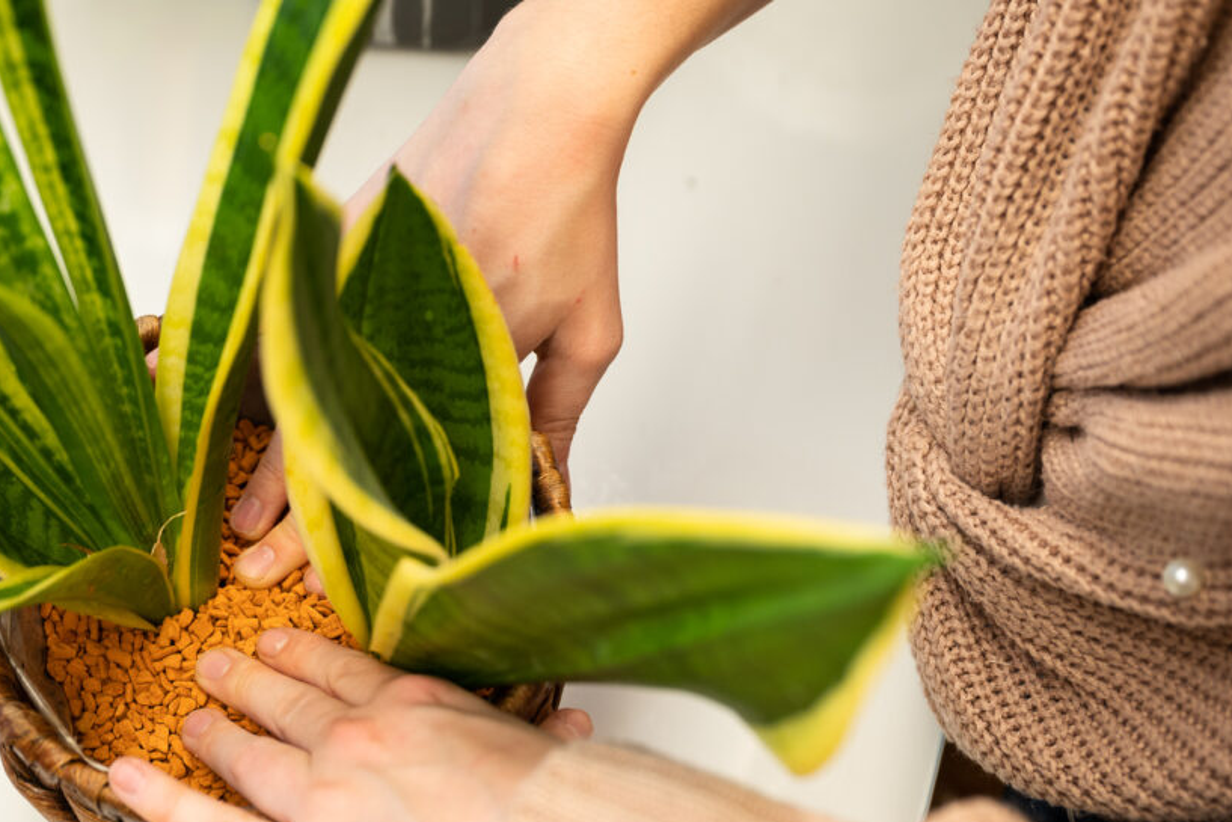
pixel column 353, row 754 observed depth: 60 cm
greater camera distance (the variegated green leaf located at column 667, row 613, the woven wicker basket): the woven wicker basket
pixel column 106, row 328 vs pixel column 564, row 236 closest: pixel column 106, row 328
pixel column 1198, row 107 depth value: 61 cm
